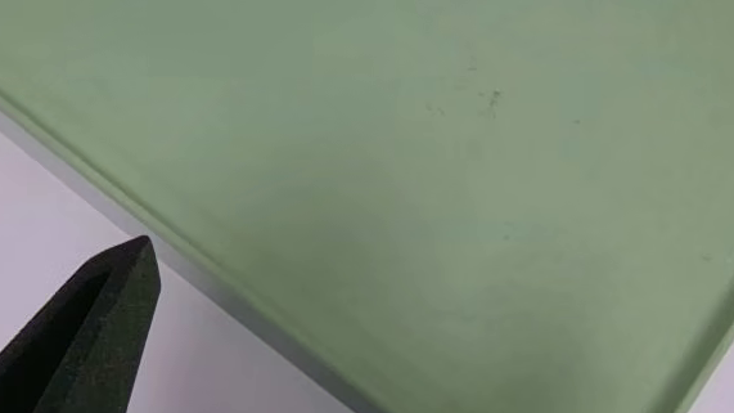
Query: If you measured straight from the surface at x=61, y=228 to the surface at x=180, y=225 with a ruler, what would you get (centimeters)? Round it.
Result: 4cm
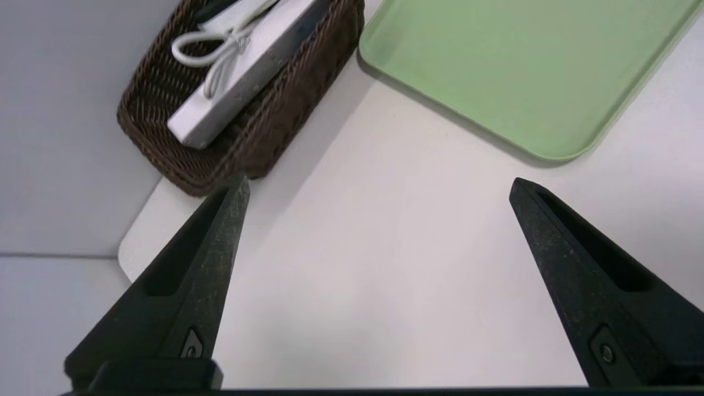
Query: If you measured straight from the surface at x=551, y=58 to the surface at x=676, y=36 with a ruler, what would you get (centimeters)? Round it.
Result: 9cm
